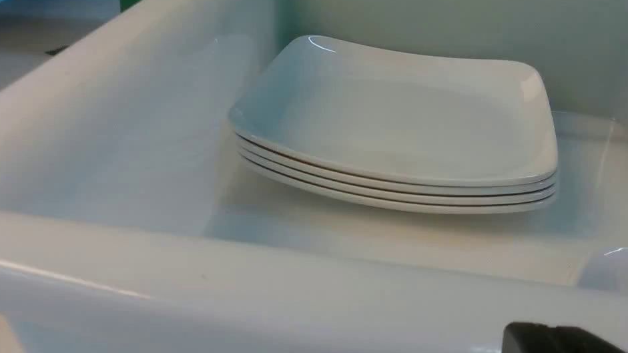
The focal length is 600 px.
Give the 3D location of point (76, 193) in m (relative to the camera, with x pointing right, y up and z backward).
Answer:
(-0.098, -0.007, -0.250)

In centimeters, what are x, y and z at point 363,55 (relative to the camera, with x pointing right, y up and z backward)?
(4.6, 11.3, -56.9)

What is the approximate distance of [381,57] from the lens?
1.869 feet

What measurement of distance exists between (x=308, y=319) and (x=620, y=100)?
523mm

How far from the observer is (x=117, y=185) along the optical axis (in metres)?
0.283

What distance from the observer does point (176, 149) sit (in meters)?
0.348

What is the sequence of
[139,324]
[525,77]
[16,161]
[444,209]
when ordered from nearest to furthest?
[139,324] < [16,161] < [444,209] < [525,77]

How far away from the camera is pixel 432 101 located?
51.0 centimetres

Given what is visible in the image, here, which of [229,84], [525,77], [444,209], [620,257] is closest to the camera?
[620,257]

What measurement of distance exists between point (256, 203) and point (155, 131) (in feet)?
0.387

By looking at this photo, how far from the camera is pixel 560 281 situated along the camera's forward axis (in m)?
0.369

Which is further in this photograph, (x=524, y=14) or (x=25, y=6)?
(x=25, y=6)

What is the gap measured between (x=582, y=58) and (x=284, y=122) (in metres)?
0.298

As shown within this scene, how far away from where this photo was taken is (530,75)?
523mm

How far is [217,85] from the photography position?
0.418 meters

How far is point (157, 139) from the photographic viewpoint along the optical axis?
32.4 centimetres

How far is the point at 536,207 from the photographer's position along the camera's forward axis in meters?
0.385

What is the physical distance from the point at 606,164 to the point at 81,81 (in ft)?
1.369

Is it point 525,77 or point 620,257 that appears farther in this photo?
point 525,77

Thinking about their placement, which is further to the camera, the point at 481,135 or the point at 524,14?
the point at 524,14

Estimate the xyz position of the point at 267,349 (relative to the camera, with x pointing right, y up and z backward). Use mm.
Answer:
(-11, -42, -143)

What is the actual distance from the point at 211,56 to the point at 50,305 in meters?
0.276

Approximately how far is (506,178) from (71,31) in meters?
0.577
